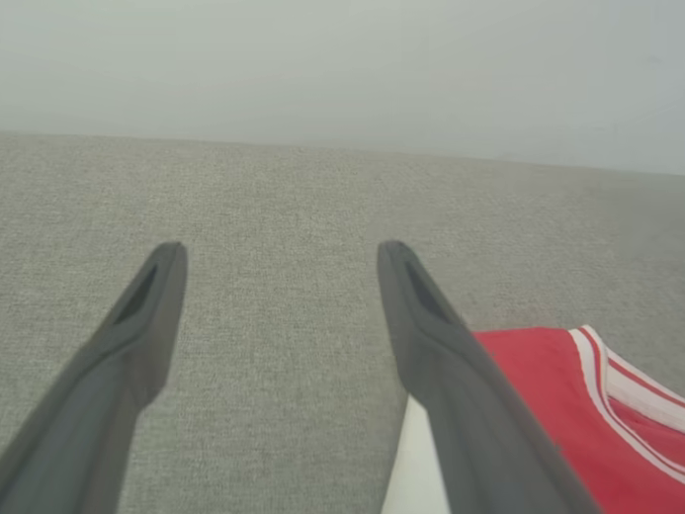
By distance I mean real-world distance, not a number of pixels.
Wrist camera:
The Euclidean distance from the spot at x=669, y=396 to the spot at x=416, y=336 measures 9.1 inches.
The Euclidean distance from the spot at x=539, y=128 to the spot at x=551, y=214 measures 13.0 inches.
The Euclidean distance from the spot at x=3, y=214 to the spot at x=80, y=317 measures 4.2 inches.
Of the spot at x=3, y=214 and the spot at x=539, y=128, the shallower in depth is the spot at x=3, y=214.
